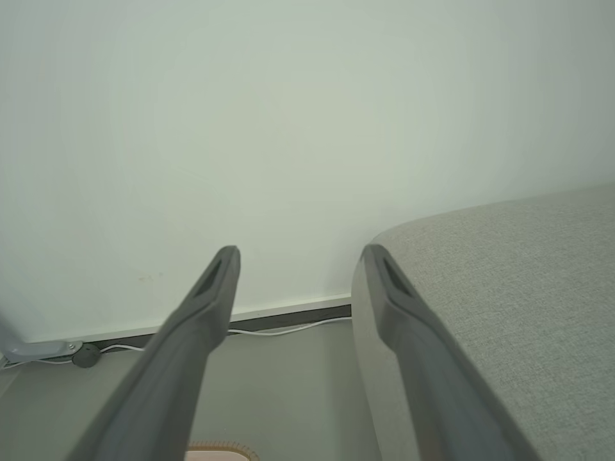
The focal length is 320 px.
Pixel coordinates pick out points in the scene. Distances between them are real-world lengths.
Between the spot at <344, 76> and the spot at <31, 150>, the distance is 21.5in.
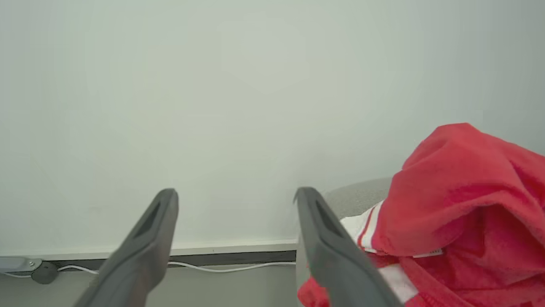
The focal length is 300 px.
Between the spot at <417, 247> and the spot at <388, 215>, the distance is 1.2in.
